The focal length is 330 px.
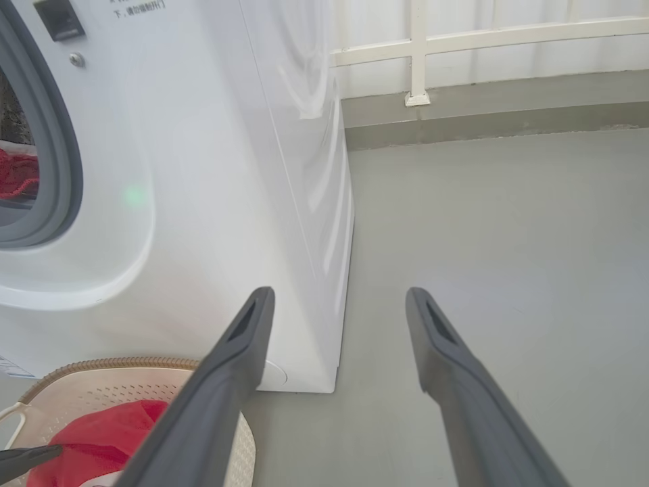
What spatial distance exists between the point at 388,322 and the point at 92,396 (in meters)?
0.404

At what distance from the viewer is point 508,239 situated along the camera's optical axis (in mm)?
581

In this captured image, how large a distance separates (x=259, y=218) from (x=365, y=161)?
0.680m

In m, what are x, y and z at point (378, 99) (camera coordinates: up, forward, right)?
(0.401, 0.925, 0.149)

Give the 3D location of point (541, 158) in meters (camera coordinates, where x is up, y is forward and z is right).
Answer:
(0.192, 0.739, 0.490)

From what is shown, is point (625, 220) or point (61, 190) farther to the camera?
point (625, 220)

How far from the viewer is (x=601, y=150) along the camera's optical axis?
28.53 inches

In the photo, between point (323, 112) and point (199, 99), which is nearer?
point (199, 99)

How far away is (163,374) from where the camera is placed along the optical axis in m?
0.382

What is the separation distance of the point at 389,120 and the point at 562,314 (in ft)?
1.912

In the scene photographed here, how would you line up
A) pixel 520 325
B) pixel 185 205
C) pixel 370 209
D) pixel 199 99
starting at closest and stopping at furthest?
pixel 199 99 → pixel 185 205 → pixel 520 325 → pixel 370 209

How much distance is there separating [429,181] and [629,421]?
0.532 metres

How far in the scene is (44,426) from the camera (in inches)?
14.96

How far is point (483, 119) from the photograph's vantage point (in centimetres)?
80.2

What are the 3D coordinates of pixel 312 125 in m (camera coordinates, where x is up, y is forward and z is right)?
(0.120, 0.340, -0.012)

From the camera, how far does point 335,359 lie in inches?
16.82

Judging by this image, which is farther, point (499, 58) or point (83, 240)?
point (499, 58)

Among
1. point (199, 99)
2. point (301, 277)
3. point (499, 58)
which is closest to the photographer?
point (199, 99)

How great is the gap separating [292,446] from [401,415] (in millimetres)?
136

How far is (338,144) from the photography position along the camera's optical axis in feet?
1.608

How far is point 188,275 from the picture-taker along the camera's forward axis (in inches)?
11.29

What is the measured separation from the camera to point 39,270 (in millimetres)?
343

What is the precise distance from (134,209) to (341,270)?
29.3 centimetres
